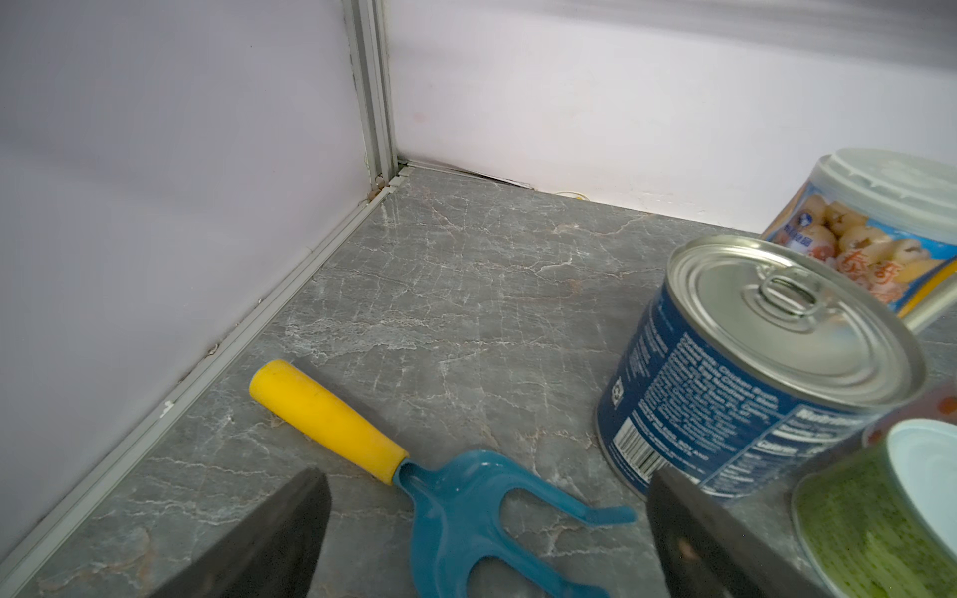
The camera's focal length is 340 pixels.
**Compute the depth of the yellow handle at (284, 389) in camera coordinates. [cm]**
19.1 centimetres

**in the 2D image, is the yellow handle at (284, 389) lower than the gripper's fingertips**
no

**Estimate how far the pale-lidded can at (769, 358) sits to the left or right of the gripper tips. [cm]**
right 9.8 centimetres

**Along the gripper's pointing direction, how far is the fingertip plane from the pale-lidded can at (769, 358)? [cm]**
3.1 centimetres

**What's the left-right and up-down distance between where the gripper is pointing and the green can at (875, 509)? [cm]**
right 16.7 centimetres, down 5.3 centimetres

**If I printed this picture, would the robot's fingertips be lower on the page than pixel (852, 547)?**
no

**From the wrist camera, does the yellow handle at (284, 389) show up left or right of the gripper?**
left

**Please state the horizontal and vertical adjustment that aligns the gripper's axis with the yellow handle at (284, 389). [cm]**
left 11.3 centimetres, down 4.4 centimetres

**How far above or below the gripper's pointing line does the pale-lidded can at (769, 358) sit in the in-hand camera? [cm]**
up 1.8 centimetres

